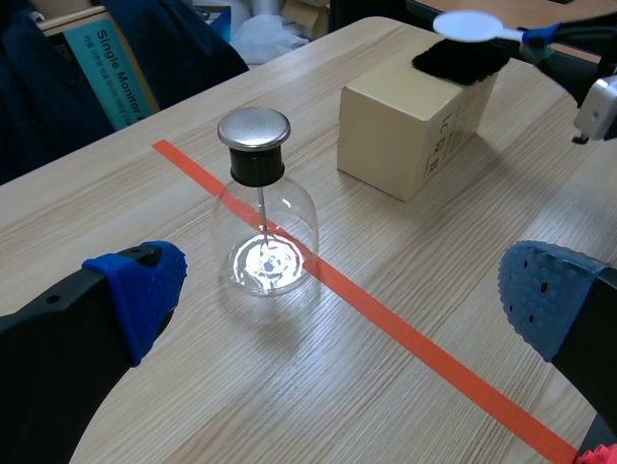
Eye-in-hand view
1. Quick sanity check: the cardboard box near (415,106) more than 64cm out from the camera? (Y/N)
N
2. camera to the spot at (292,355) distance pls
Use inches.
12.6in
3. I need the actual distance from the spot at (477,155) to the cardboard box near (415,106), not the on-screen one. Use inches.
5.9in
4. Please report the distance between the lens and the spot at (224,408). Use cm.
29.3cm
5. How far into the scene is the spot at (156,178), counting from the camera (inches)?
18.1in
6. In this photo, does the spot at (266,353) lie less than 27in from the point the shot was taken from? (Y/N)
Y
